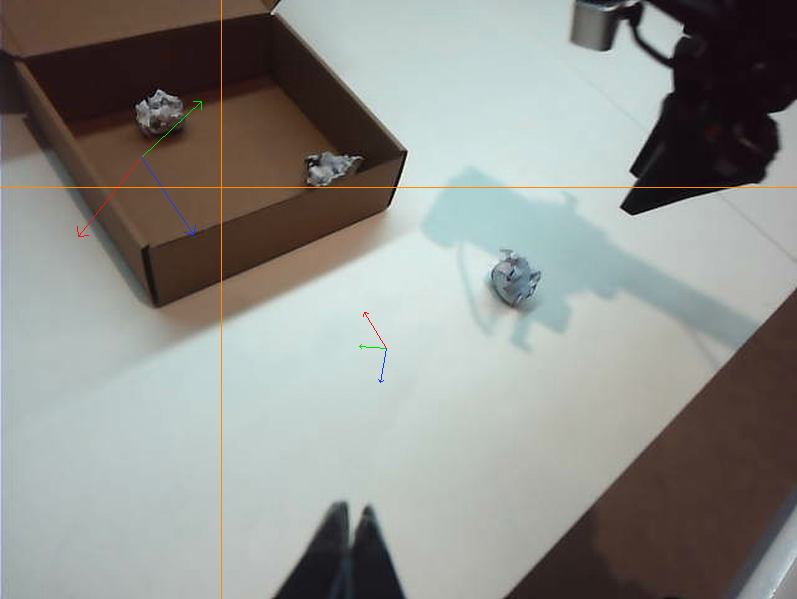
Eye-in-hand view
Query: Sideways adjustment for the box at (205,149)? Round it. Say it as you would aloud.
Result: Left six inches.
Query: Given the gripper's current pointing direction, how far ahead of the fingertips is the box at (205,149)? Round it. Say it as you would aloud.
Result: Sixteen inches.
